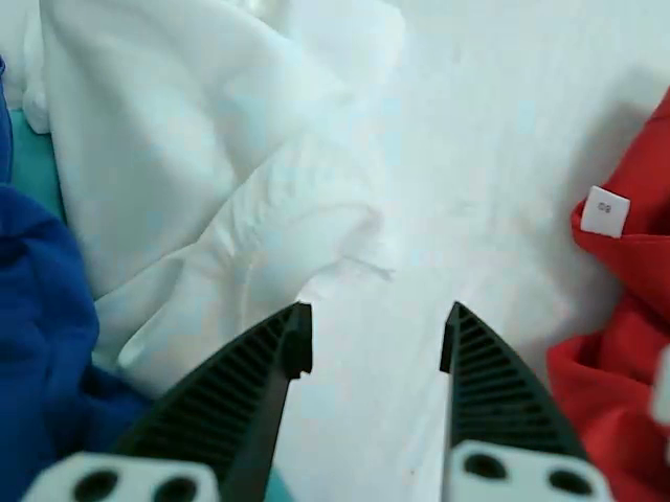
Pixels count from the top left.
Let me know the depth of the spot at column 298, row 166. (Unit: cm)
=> 14.7
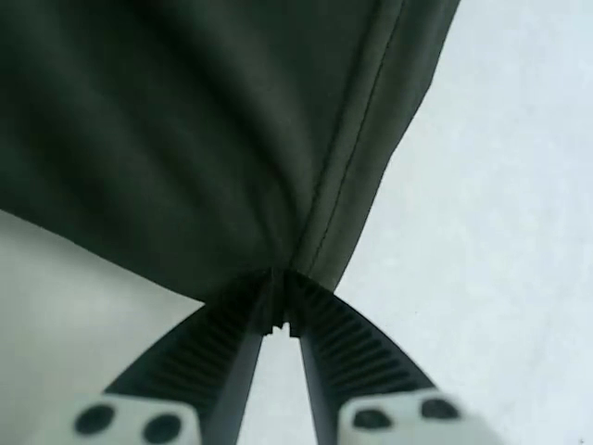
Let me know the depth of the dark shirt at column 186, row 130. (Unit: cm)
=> 13.0
